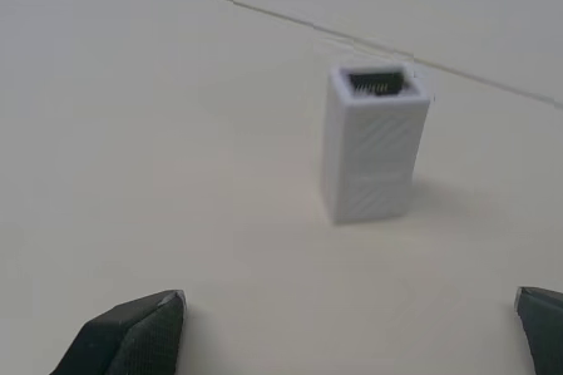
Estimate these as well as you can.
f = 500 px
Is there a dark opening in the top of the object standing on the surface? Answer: Yes, its top has a dark opening.
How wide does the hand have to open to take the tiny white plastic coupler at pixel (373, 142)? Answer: approximately 2.1 cm
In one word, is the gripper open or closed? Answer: Open
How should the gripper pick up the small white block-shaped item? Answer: Grip it gently by opposite sides.
